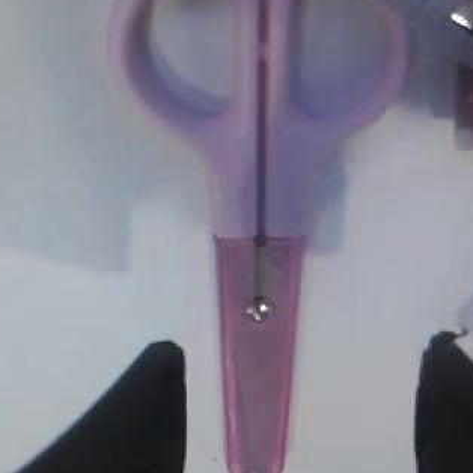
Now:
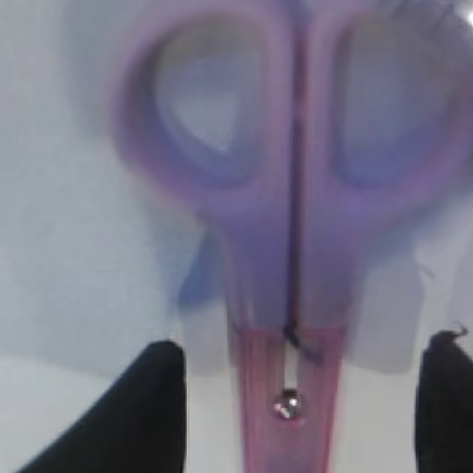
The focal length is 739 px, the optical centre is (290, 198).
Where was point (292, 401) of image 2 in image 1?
[263, 307]
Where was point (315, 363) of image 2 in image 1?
[281, 271]
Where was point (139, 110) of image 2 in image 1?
[135, 51]
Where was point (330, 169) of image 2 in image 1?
[289, 100]
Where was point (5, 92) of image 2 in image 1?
[27, 36]
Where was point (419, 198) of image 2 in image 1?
[362, 126]
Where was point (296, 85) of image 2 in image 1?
[260, 30]
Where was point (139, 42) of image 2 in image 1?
out of view
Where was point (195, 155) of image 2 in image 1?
[180, 90]
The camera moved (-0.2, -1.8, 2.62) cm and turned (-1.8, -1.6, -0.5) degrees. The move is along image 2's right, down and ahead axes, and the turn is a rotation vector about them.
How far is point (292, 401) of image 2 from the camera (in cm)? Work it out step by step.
In image 1: (263, 307)
Lens distortion: small
Without the rotation = (263, 307) rotated by (1.8, 1.6, 0.5) degrees = (283, 283)
Disparity in y = 283 − 401 = -118 px
Pixels from centre = 283 − 198 = 85 px
Depth = (focal length × move down − pixels from centre × move ahead) / disparity = (739 × (-1.8) − 85 × 2.62) / (-118) = (-1330.2 − 222.7) / (-118) = -1552.9 / (-118) = 13.2 cm
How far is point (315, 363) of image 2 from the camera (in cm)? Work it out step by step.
In image 1: (281, 271)
Lens distortion: small
Without the rotation = (281, 271) rotated by (1.8, 1.6, 0.5) degrees = (301, 248)
Disparity in y = 248 − 363 = -115 px
Pixels from centre = 248 − 198 = 50 px
Depth = (focal length × move down − pixels from centre × move ahead) / disparity = (739 × (-1.8) − 50 × 2.62) / (-115) = (-1330.2 − 131) / (-115) = -1461.2 / (-115) = 12.7 cm
